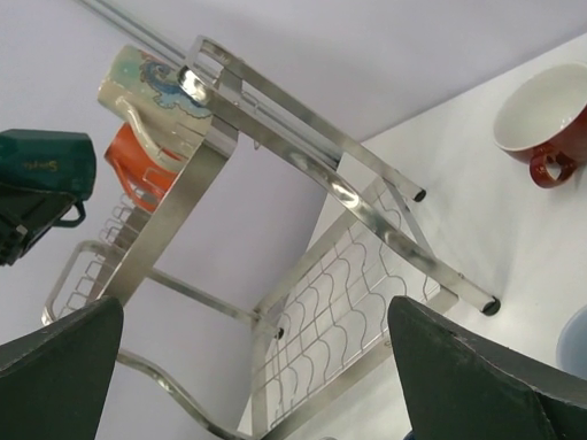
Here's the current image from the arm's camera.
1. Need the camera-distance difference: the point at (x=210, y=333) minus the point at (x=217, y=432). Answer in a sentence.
The depth gap between the point at (x=217, y=432) and the farther point at (x=210, y=333) is 28.1 centimeters.
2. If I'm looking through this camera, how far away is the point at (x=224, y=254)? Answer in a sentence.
The point at (x=224, y=254) sits 93.8 centimeters from the camera.
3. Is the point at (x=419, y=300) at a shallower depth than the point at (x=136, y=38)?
yep
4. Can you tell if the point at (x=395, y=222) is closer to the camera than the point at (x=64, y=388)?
nope
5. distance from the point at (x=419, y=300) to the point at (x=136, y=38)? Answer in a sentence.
Taking depth into account, the point at (x=419, y=300) and the point at (x=136, y=38) are 76.3 centimeters apart.
